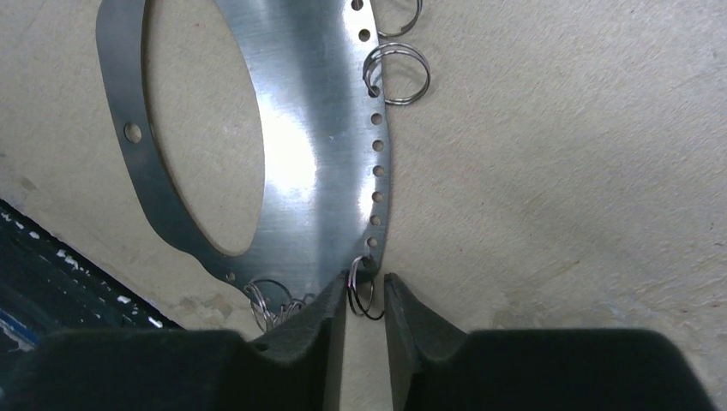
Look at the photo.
> How far off is the spot at column 399, row 97 from whoever took this picture? [millimeters] Digits only.
134
> Please compute the straight-line distance between the spot at column 585, row 200 and the spot at column 668, row 168. [millimeters] Digits only.
26
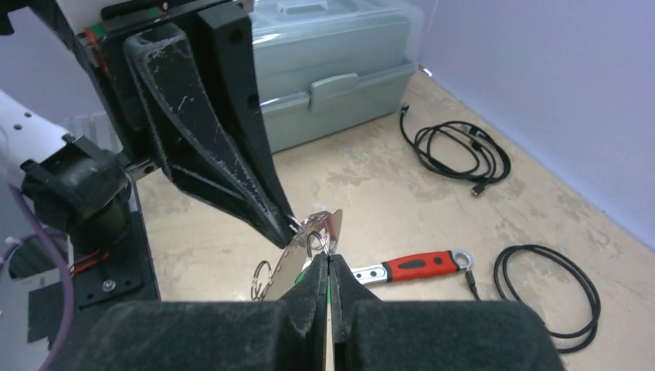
> How far off is the spot at column 384, row 27 from whoever took this picture? [millimeters] Digits only.
559
> Please compute the straight-line distance between the spot at column 295, row 87 and the spot at column 52, row 61. [millimeters] Digits only.
398
